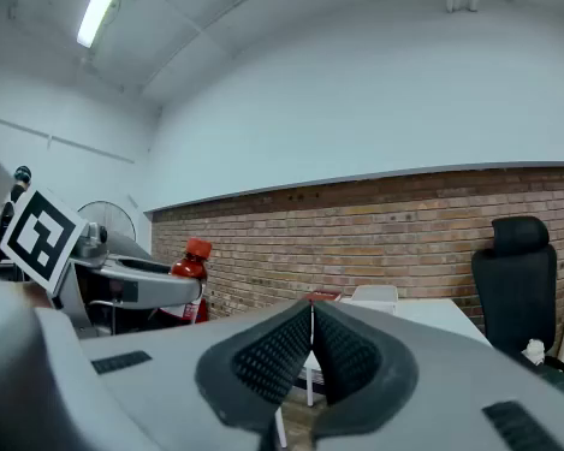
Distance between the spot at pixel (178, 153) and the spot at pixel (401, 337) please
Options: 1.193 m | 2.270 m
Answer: 2.270 m
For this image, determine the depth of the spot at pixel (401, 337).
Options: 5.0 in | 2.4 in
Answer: 2.4 in
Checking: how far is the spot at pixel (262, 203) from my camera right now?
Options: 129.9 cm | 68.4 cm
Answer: 129.9 cm
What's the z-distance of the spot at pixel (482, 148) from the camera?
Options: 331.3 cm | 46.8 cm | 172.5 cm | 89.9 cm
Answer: 46.8 cm
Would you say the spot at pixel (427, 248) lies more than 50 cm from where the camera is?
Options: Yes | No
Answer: Yes
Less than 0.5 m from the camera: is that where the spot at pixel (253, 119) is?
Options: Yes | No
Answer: No
